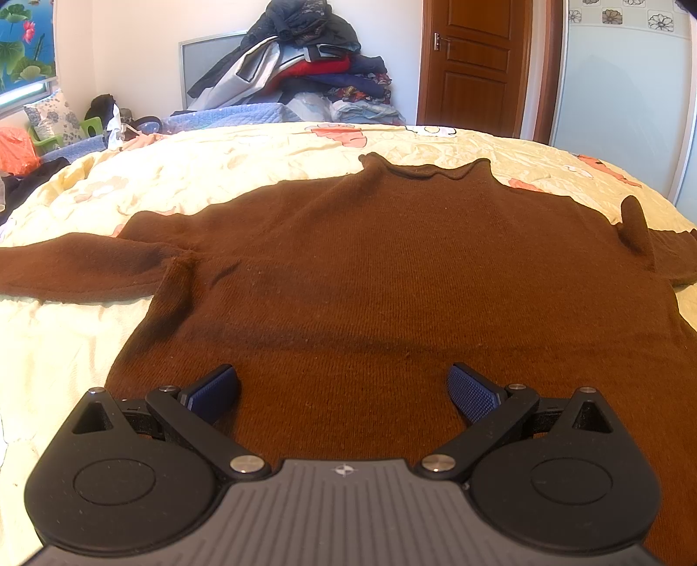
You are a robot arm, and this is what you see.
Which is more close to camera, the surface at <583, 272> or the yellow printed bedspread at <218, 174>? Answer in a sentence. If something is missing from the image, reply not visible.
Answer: Of the surface at <583, 272> and the yellow printed bedspread at <218, 174>, the one in front from the camera's view is the surface at <583, 272>.
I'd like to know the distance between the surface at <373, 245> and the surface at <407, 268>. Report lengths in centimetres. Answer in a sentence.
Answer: The Euclidean distance from the surface at <373, 245> to the surface at <407, 268> measures 3.2 centimeters.
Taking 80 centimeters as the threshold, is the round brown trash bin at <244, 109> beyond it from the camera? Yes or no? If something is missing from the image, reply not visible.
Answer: not visible
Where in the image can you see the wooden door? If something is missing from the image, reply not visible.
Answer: <475, 65>
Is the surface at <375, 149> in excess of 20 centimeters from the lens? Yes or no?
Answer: yes
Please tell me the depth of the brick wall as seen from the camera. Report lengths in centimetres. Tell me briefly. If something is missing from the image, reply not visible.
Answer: not visible
